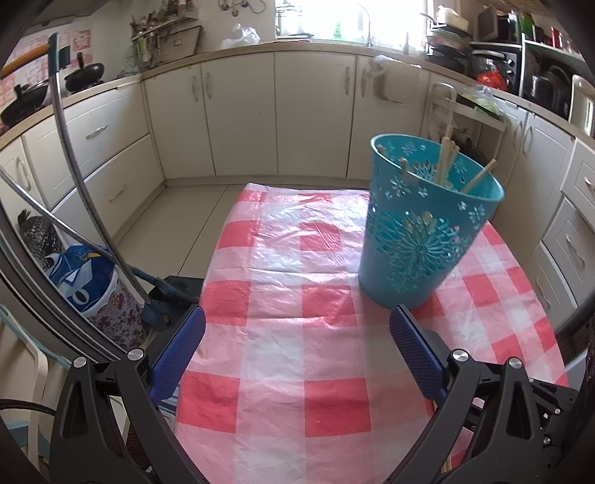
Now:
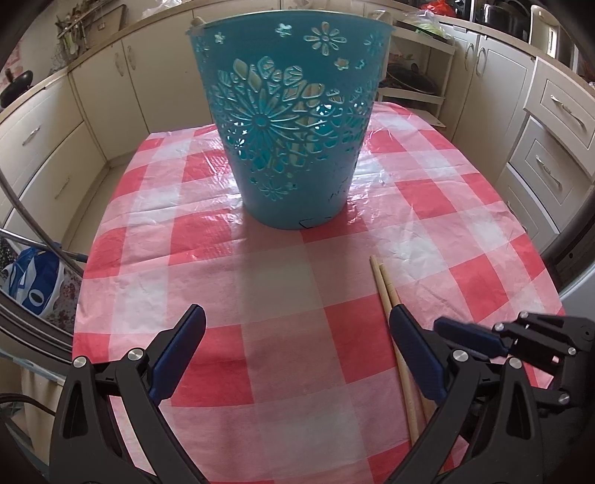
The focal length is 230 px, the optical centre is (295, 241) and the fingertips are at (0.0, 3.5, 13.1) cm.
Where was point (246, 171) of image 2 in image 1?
[387, 269]
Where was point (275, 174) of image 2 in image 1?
[410, 278]
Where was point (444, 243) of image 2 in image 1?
[489, 325]
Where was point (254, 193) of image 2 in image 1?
[382, 283]
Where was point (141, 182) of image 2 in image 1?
[255, 238]
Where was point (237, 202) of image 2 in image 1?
[354, 281]
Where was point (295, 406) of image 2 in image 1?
[396, 431]
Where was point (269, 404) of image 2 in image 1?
[380, 431]
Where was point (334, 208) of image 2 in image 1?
[426, 297]
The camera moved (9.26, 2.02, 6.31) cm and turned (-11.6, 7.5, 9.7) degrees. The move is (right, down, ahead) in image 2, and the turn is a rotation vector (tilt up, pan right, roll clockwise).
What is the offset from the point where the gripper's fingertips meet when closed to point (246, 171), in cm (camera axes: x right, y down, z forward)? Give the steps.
Match in image 1: (387, 269)
Lens distortion: too large to triangulate
Depth ~ 14.8 cm
Right of the camera ~ -3.3 cm
Down from the camera ~ -4.8 cm
From the fingertips = (right, down, depth) - fingertips = (-3.3, -4.8, 14.8) - (0.0, 3.5, 13.1) = (-3.3, -8.3, 1.7) cm
Between the fingers? no
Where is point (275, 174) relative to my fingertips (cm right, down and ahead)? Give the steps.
Match in image 1: (410, 278)
Lens distortion: too large to triangulate
Depth ~ 14.0 cm
Right of the camera ~ -1.3 cm
Down from the camera ~ -4.3 cm
From the fingertips = (right, down, depth) - fingertips = (-1.3, -4.3, 14.0) - (0.0, 3.5, 13.1) = (-1.3, -7.8, 0.9) cm
Between the fingers? no
